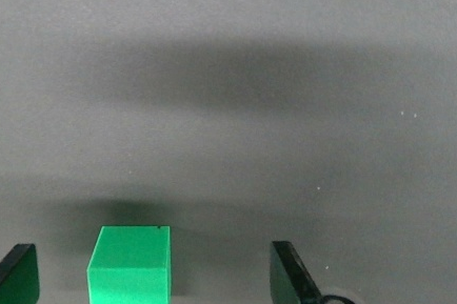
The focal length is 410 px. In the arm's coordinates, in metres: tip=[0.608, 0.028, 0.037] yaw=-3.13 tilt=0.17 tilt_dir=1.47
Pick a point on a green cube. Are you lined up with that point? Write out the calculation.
Green cube: at (130, 264)
Going straight down, the gripper lands at: (157, 252)
Gap right in the picture ~ -0.012 m
Gap up in the picture ~ -0.003 m
Picture right, in the arm's axes = (cos(yaw), sin(yaw)) = (cos(-3.13), sin(-3.13)) = (-1.000, -0.012)
Picture up, in the arm's axes = (-sin(yaw), cos(yaw)) = (0.012, -1.000)
Move = gap right * picture right + gap up * picture up = -0.012 * (-1.000, -0.012) + (-0.003) * (0.012, -1.000) = (0.012, 0.003) m
Goal = tip + move = (0.608, 0.028) + (0.012, 0.003) = (0.620, 0.031) m
Distance to move = sqrt(0.012**2 + 0.003**2) = 0.012 m
Lined up (within 0.02 m)? 0.012 < 0.02, so yes
